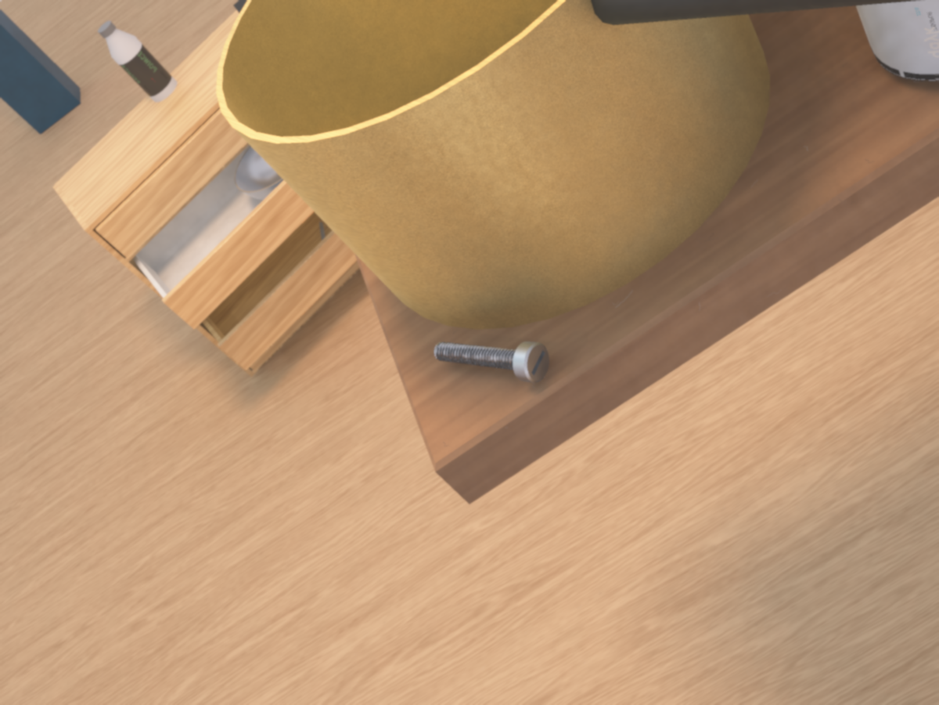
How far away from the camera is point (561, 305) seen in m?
0.44

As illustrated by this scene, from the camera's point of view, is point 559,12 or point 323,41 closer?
point 559,12

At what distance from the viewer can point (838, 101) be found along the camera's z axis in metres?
0.43

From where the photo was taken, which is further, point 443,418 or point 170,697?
point 170,697

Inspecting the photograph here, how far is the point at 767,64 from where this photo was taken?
0.46 metres

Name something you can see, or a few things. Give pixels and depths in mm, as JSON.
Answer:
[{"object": "bolt", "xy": [519, 361], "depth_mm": 416}]

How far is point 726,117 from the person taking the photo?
1.371 ft

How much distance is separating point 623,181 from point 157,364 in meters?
2.14

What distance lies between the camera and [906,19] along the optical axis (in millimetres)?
386

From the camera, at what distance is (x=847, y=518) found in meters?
1.37

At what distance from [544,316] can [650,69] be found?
0.350 ft

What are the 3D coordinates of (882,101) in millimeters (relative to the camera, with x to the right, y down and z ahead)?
(154, -94, 417)

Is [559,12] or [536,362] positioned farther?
[536,362]

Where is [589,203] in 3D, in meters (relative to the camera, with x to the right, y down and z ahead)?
(0.043, -0.054, 0.401)

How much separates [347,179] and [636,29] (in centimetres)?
11.2

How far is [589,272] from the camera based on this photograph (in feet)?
1.39

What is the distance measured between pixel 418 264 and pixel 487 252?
0.03m

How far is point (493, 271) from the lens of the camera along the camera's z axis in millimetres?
422
